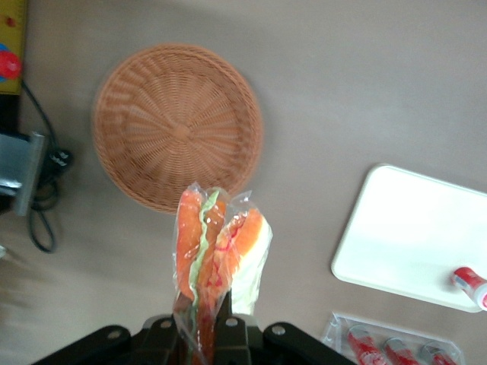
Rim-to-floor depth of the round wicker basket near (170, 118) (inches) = 1.7
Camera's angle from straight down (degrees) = 14
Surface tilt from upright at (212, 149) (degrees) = 90
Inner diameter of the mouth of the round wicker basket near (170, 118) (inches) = 10.7
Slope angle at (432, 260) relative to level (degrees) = 0
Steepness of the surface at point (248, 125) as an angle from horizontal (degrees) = 53
